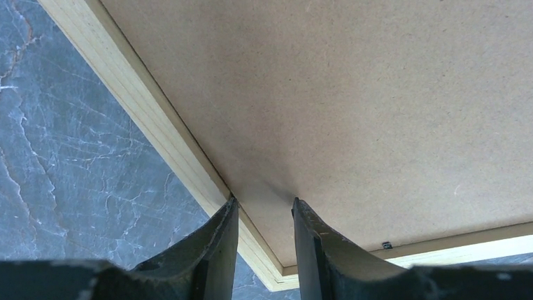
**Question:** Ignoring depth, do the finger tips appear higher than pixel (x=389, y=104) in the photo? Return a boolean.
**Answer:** false

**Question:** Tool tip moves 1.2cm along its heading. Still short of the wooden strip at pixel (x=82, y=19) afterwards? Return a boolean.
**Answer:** true

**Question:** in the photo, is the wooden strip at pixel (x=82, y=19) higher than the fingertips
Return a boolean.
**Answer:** true

